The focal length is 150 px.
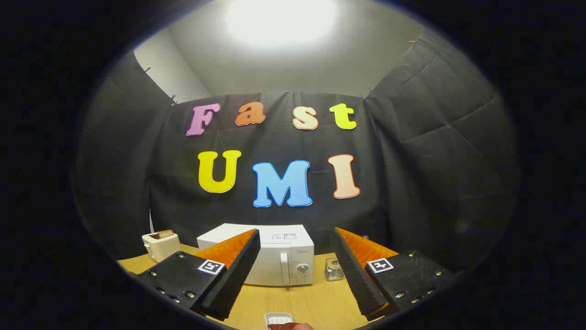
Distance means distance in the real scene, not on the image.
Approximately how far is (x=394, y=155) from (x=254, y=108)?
105.4 cm

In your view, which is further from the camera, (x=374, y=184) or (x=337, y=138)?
(x=337, y=138)

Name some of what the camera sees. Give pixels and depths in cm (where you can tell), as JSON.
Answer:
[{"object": "cream toaster", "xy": [160, 244]}, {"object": "small clear glass container", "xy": [333, 269]}, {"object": "vertical handle", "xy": [284, 268], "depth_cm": 38.0}, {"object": "wooden table", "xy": [315, 302]}]

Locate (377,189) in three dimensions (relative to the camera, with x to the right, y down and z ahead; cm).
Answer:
(48.3, 12.8, 81.1)

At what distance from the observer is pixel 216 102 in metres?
1.001

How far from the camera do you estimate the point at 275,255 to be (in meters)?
0.391

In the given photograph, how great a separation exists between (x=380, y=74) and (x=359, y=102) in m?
1.435

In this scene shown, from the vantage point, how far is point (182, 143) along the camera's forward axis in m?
0.855

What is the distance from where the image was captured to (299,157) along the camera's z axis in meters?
0.926

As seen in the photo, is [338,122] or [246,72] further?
[246,72]

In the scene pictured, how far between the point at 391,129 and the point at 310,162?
586 mm

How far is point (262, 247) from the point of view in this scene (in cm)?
39.3

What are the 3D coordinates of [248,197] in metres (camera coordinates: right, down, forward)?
(-0.287, 0.182, 0.847)

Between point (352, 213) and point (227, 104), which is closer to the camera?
point (352, 213)

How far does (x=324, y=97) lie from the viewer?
1116 millimetres

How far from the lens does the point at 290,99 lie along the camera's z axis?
1088 mm

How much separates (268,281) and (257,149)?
2.747 ft

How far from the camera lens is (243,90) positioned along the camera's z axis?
6.942 feet
